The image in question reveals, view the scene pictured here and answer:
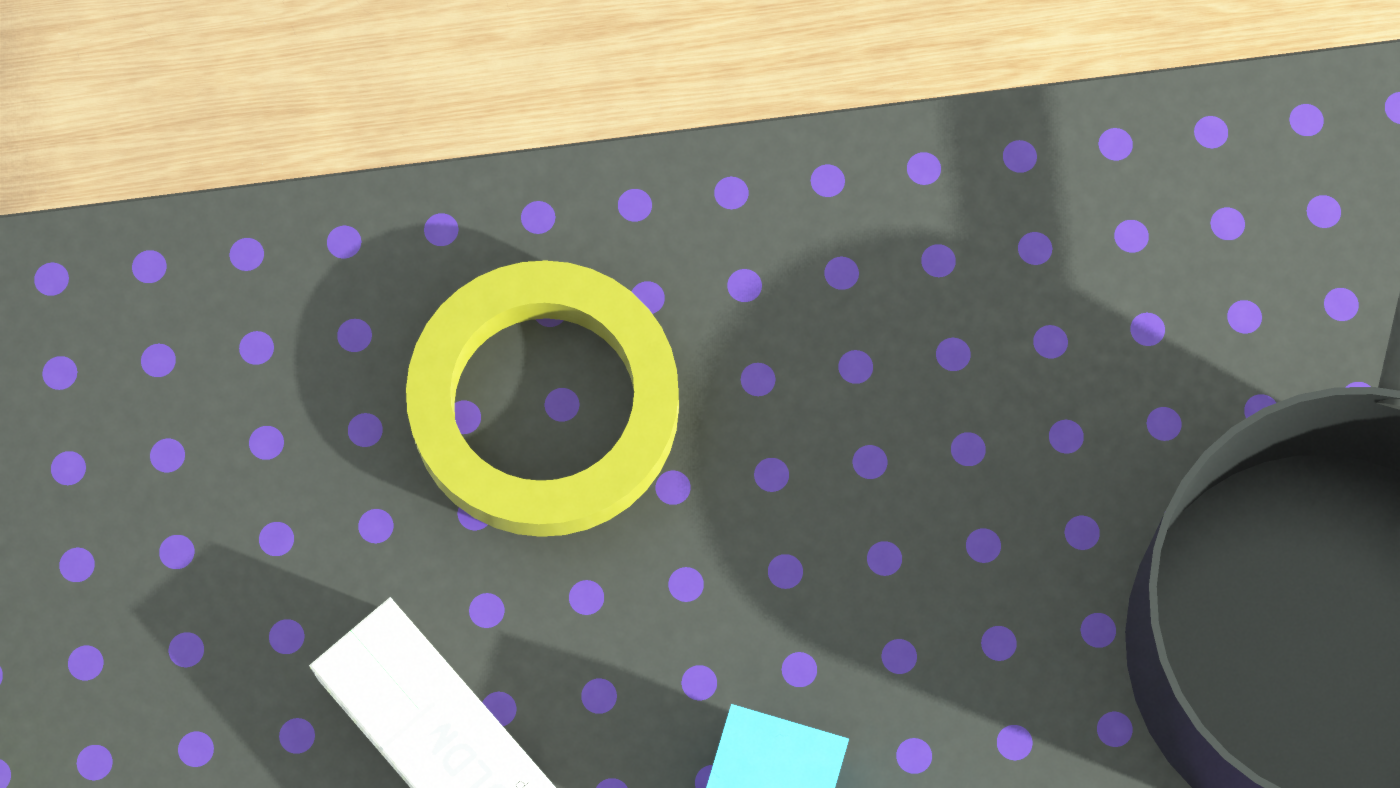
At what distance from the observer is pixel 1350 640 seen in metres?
1.395

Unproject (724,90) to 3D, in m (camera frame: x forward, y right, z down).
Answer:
(2.378, 0.017, -0.213)

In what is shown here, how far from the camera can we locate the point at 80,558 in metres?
1.407

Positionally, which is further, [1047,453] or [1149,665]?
[1047,453]

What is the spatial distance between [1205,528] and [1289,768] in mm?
105

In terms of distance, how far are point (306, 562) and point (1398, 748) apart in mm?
455

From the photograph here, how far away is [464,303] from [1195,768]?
35.4 centimetres

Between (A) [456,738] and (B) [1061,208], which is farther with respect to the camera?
(B) [1061,208]

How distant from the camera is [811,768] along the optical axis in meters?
1.337

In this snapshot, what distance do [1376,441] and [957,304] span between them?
18.4 cm

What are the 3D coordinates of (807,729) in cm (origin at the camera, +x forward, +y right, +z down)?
(134.1, 4.3, 13.3)

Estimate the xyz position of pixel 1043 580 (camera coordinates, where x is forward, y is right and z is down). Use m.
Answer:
(1.405, 0.142, 0.077)

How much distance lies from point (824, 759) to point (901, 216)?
0.812ft

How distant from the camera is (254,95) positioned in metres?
2.376

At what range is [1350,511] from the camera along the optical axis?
1409 mm

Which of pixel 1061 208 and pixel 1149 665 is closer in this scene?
pixel 1149 665

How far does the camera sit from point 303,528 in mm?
1410

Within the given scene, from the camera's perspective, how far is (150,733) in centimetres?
138.8

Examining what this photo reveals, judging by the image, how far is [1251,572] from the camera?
140.2cm

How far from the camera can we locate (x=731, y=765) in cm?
133.7

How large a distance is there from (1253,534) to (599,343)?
0.284 m
